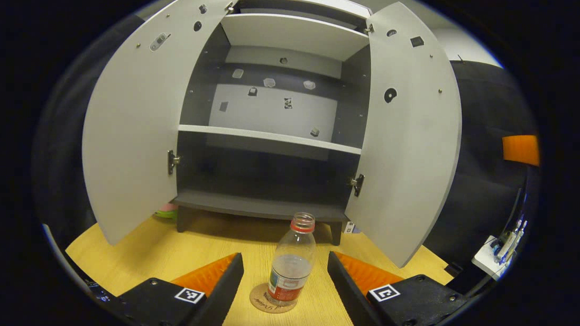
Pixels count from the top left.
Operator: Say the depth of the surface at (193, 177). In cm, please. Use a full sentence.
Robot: Relative to the camera, the surface at (193, 177) sits at a depth of 50.1 centimeters.
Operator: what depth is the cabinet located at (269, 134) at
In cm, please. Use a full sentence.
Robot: The cabinet located at (269, 134) lies at roughly 37.1 centimeters from the camera.
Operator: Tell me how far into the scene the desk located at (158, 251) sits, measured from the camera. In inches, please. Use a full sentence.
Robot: The camera sees the desk located at (158, 251) at a depth of 11.5 inches.
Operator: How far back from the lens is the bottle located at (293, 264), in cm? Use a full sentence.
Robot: Along the camera's viewing axis, the bottle located at (293, 264) is 19.2 centimeters out.
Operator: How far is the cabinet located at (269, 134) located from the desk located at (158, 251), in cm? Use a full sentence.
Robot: The actual distance between the cabinet located at (269, 134) and the desk located at (158, 251) is close to 46.7 centimeters.
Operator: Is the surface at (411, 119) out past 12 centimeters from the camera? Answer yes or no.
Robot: yes
